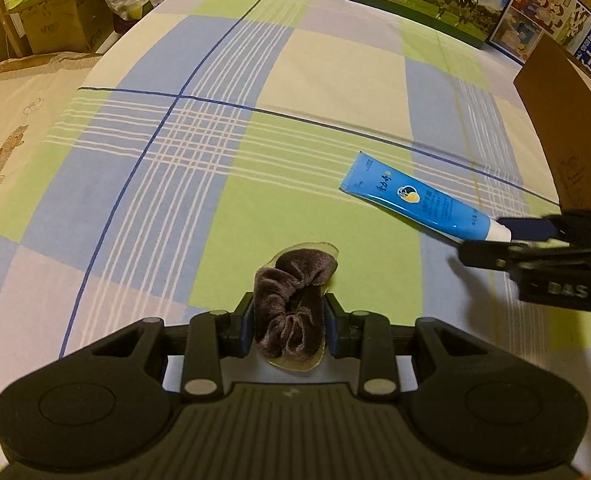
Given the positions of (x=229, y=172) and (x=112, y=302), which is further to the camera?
(x=229, y=172)

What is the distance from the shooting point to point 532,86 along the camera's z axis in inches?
12.74

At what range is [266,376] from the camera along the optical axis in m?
0.16

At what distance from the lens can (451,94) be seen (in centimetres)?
30.8

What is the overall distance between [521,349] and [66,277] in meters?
0.34

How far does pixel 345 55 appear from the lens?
30.5 cm

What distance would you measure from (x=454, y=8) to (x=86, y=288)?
24.03 inches

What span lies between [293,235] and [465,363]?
148 mm

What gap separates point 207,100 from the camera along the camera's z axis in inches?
9.59

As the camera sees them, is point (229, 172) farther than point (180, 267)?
Yes

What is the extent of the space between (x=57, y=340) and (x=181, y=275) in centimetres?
9.8

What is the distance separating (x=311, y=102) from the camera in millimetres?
260

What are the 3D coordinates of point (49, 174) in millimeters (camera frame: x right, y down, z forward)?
(-205, -52, 190)

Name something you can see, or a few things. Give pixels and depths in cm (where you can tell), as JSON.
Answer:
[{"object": "tall brown cardboard box", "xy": [565, 129]}, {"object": "brown velvet scrunchie", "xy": [295, 290], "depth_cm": 14.2}, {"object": "plaid tablecloth", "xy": [299, 89], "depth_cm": 26.5}, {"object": "blue tube", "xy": [413, 203], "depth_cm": 21.8}]

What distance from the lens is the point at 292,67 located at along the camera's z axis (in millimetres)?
279

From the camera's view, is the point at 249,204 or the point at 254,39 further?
the point at 254,39

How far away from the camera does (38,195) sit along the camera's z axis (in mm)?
180

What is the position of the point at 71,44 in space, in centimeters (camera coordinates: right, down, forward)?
(-73.8, -63.4, 64.1)
